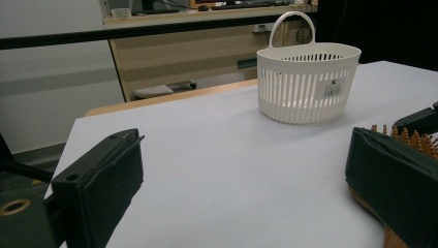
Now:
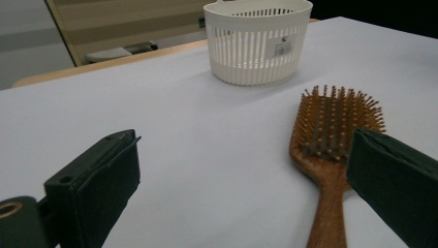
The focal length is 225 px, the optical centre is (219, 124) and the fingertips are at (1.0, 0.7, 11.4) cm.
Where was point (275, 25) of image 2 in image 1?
[325, 68]
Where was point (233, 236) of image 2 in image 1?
out of view
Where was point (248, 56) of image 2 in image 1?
[297, 96]
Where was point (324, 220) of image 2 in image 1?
out of view
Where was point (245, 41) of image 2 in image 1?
[295, 83]
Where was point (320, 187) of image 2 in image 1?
[385, 224]
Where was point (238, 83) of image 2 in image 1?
[286, 121]
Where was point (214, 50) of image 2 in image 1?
[263, 89]
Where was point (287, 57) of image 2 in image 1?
[336, 98]
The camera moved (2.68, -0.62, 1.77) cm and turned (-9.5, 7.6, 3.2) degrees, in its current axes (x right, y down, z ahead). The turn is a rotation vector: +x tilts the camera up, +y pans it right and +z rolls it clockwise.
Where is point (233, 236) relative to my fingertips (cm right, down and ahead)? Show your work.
Same point in image 1: out of view, so can't triangulate
Depth ≈ 16.7 cm
Right of the camera = (x − centre x) × depth / focal length = (233 − 219) × 16.7 / 225 = 1.0 cm
Down from the camera = (y − centre y) × depth / focal length = (236 − 124) × 16.7 / 225 = 8.3 cm
From the fingertips = (right, down, depth) − fingertips = (1.0, 8.3, 16.7) − (1.0, 0.7, 11.4) = (0.0, 7.6, 5.3) cm
Between the fingers? no
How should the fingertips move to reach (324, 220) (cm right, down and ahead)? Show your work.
Same point in image 1: out of view, so can't triangulate
Depth ≈ 15.8 cm
Right of the camera = (x − centre x) × depth / focal length = (324 − 219) × 15.8 / 225 = 7.4 cm
Down from the camera = (y − centre y) × depth / focal length = (220 − 124) × 15.8 / 225 = 6.7 cm
From the fingertips = (right, down, depth) − fingertips = (7.4, 6.7, 15.8) − (1.0, 0.7, 11.4) = (6.4, 6.0, 4.4) cm
Between the fingers? no
